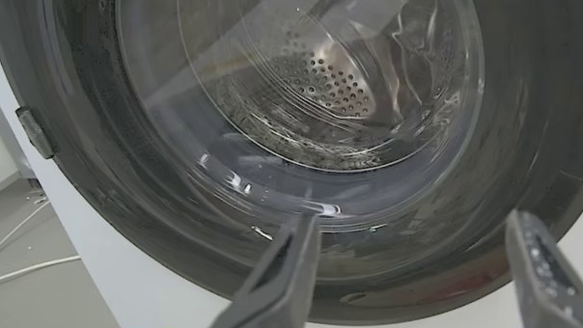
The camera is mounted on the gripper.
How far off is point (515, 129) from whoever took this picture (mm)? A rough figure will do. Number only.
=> 335
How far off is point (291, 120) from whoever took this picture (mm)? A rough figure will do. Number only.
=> 487
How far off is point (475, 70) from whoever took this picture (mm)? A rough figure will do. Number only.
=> 345
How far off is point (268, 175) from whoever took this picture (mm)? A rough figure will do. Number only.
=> 500
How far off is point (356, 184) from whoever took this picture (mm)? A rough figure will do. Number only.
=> 466
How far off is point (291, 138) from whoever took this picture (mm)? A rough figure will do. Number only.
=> 495
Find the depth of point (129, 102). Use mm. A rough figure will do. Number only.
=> 466
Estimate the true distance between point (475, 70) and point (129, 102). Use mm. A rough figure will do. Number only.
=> 302
